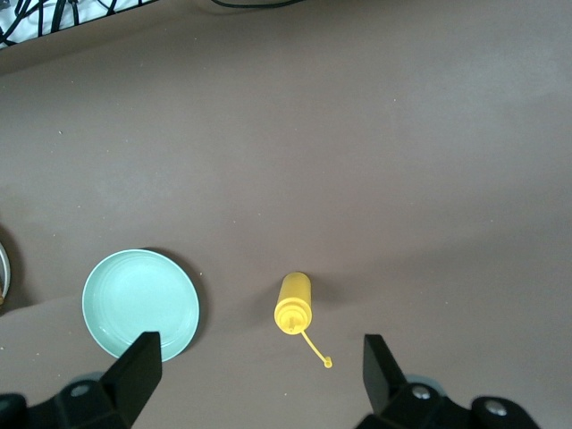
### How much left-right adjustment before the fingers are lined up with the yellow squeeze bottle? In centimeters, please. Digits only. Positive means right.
1.9

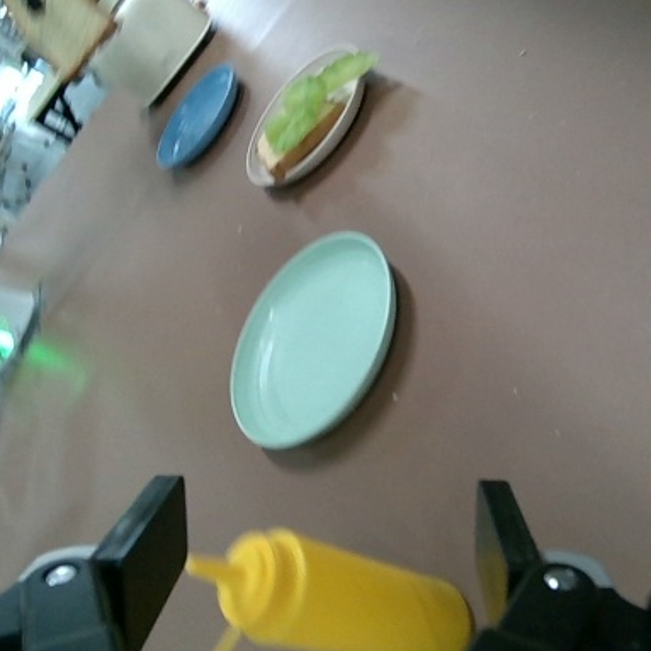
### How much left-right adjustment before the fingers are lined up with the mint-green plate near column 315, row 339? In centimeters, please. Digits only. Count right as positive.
-4.1

